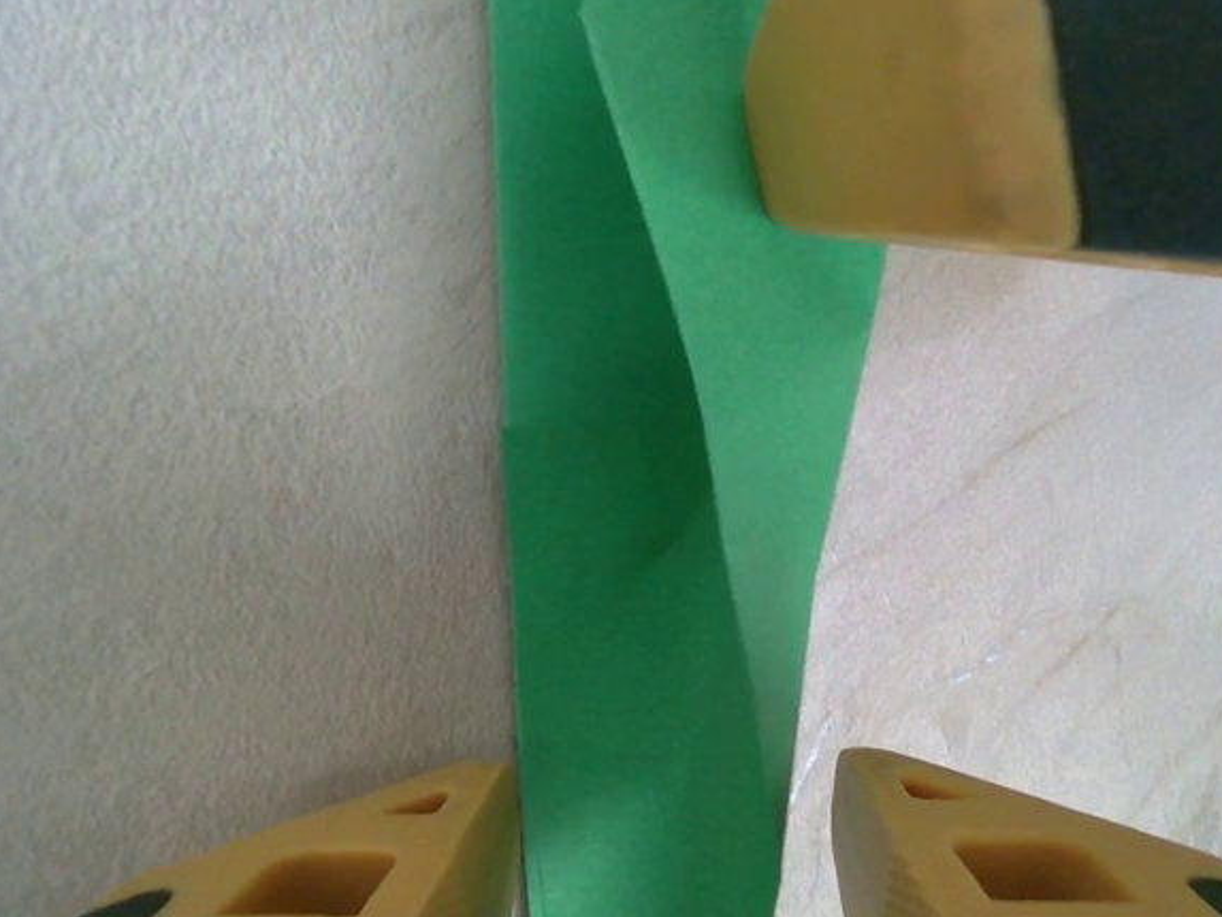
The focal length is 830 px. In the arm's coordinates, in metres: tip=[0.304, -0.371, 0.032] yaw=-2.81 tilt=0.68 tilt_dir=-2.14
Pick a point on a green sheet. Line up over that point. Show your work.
Green sheet: pixel (672, 766)
Going straight down, the gripper lands at: (634, 766)
Offset right in the image ≈ 0.005 m
Offset up in the image ≈ -0.001 m
Image right, in the arm's axes = (cos(yaw), sin(yaw)) = (cos(-2.81), sin(-2.81)) = (-0.946, -0.326)
Image up, in the arm's axes = (-sin(yaw), cos(yaw)) = (0.326, -0.946)
Move = offset right × image right + offset up × image up = 0.005 × (-0.946, -0.326) + (-0.001) × (0.326, -0.946) = (-0.005, -0.001) m
Target = tip + move = (0.304, -0.371) + (-0.005, -0.001) = (0.299, -0.372) m
Length of the move = √((-0.005)² + (-0.001)²) = 0.005 m
Already lined up (within 0.02 m)? 0.005 < 0.02, so yes
